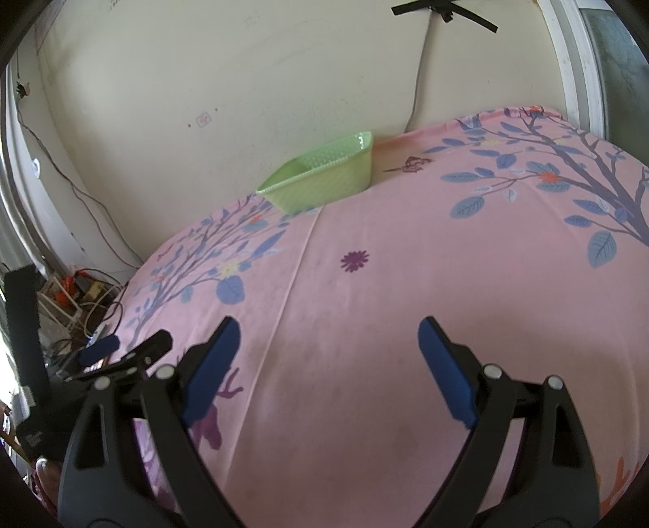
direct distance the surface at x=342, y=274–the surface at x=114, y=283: 33 in
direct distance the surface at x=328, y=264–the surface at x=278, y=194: 6 in
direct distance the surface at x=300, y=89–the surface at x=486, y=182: 14 in
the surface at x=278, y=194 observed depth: 13 in
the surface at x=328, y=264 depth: 9 in
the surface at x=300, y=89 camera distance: 15 in
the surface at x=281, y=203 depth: 13 in
